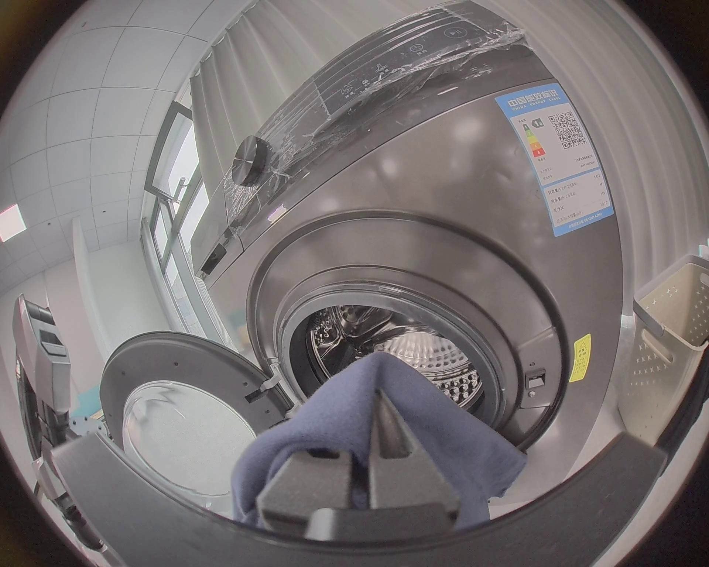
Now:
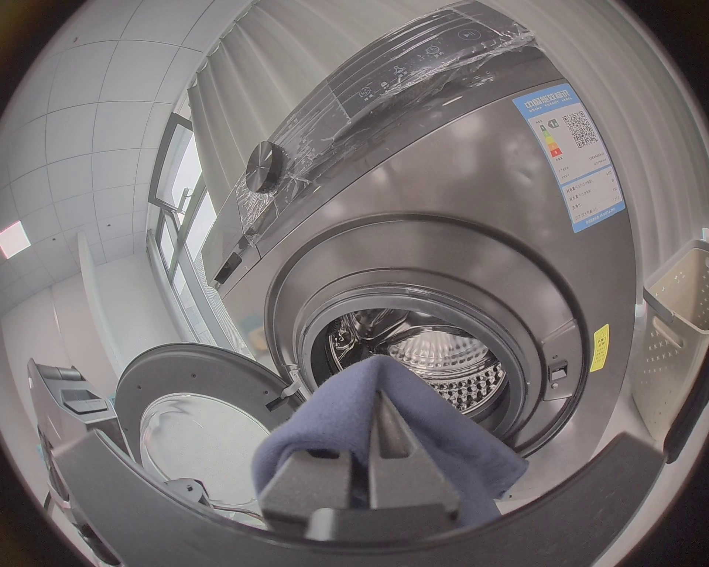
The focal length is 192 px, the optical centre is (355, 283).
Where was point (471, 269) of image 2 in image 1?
[447, 270]
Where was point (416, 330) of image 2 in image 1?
[401, 330]
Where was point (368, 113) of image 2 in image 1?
[347, 111]
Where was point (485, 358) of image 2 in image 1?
[469, 362]
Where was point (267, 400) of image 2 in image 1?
[246, 392]
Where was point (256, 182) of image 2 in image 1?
[241, 175]
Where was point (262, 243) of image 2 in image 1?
[245, 236]
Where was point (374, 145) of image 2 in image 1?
[353, 142]
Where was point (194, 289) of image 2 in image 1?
[185, 280]
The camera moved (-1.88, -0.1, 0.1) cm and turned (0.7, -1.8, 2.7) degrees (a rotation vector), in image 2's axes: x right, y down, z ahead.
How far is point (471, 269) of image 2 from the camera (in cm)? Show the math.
In image 1: (447, 270)
Lens distortion: too large to triangulate
Estimated depth: about 14.8 cm
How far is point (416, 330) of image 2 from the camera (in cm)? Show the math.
In image 1: (401, 330)
Lens distortion: small
With the camera's turn undone = (401, 330) rotated by (-0.7, 1.8, -2.7) degrees = (410, 331)
Disparity in x = 410 - 416 = -6 px, too small to triangulate
Estimated depth: about 51.1 cm
